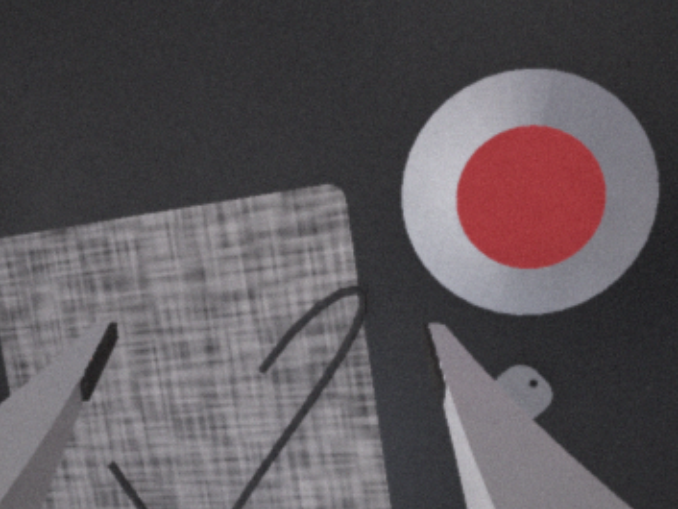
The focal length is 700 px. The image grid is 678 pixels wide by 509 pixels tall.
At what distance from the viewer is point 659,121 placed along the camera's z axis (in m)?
0.304

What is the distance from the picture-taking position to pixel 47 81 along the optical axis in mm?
368

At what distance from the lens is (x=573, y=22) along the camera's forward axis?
1.009ft

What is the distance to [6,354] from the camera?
391 millimetres

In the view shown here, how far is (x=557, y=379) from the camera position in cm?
32.3

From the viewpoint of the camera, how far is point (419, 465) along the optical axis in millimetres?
341

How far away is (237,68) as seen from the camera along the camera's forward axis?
344 mm

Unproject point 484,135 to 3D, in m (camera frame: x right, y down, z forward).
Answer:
(0.036, -0.029, 0.177)

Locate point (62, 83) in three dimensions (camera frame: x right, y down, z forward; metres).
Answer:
(-0.146, -0.090, 0.366)

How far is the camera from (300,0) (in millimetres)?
333
